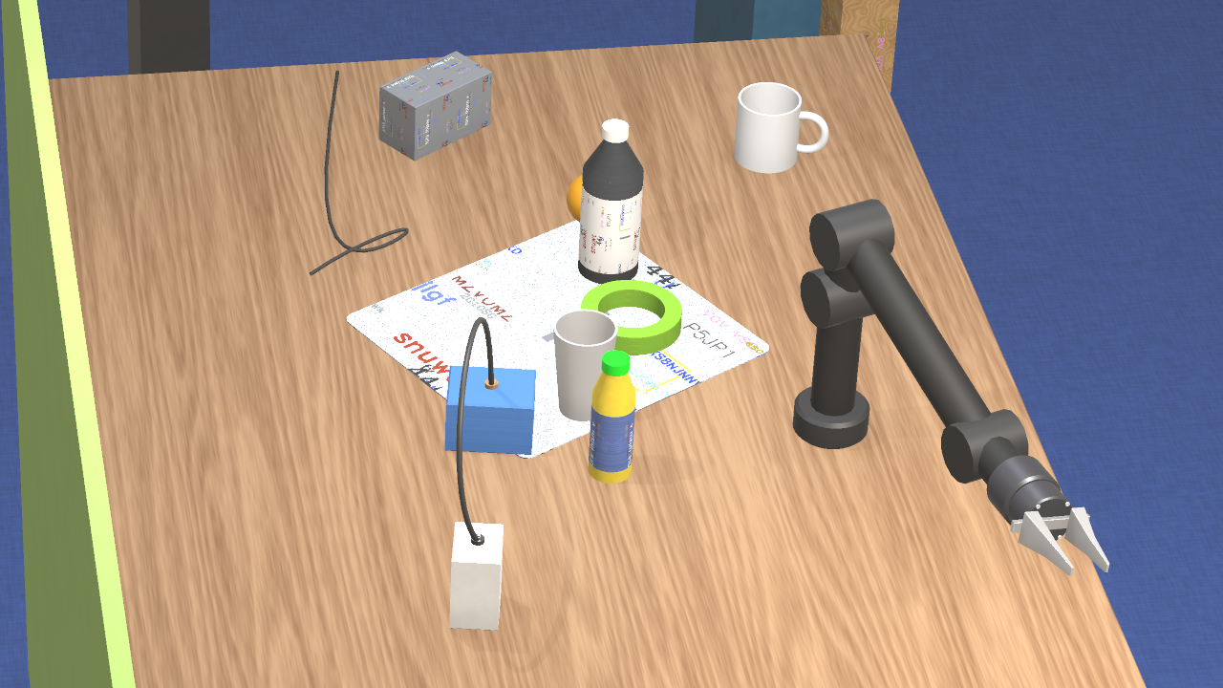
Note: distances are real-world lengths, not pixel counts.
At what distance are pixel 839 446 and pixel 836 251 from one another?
260 millimetres

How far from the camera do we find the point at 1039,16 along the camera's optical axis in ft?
24.32

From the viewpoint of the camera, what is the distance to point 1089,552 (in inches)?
175.10

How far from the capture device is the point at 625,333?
4.93 meters

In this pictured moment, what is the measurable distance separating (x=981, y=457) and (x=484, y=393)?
0.56 metres

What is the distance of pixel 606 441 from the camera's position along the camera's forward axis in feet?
15.45

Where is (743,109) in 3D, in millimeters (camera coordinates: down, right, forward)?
(-279, 157, 5224)

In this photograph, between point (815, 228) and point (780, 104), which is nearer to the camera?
point (815, 228)

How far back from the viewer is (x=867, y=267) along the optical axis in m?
4.65

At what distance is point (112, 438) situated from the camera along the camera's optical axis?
4767mm

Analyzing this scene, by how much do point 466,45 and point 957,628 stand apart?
9.401 feet

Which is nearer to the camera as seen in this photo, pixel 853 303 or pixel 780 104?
pixel 853 303

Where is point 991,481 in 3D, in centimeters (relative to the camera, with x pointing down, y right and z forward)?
(14.1, 39.1, 452.5)

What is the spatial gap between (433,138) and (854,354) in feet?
2.38

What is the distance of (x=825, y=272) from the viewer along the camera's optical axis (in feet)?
15.45

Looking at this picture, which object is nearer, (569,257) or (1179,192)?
(569,257)

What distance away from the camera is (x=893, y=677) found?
4.50 m
